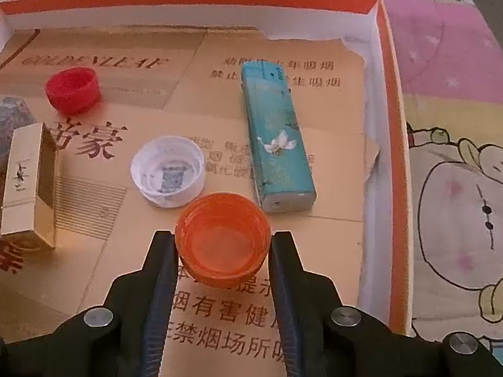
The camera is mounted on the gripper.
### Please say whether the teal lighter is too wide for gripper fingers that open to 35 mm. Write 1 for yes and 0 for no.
0

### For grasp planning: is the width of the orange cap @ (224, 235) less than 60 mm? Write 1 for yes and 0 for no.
1

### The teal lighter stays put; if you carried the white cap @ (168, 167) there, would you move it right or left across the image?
right

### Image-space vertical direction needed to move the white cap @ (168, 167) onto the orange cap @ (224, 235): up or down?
down

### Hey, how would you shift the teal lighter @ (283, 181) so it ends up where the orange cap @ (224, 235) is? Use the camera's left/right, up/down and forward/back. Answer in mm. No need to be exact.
left by 23 mm; down by 15 mm; back by 26 mm

